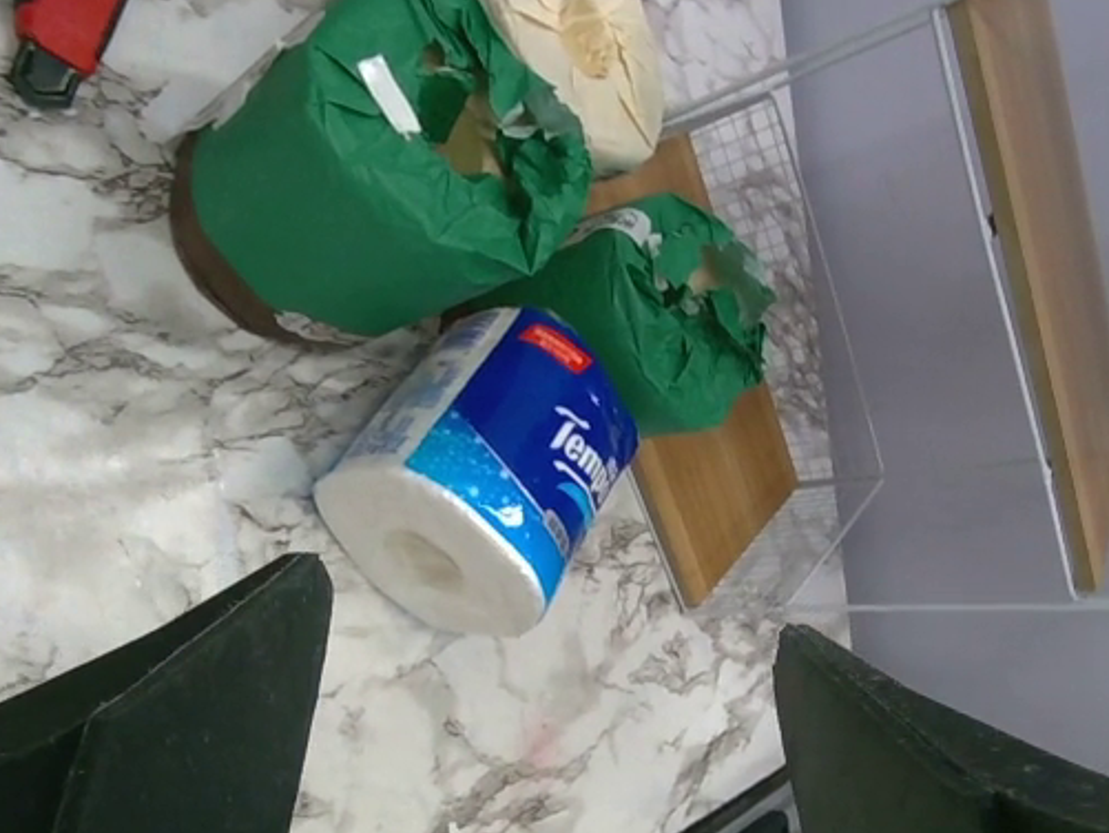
Input: Tell me if the blue-wrapped roll is wider than 200 mm. Yes or no?
Output: no
Input: I'm curious how long the blue-wrapped roll is. In millimetres, please.
Output: I'd guess 147 mm.
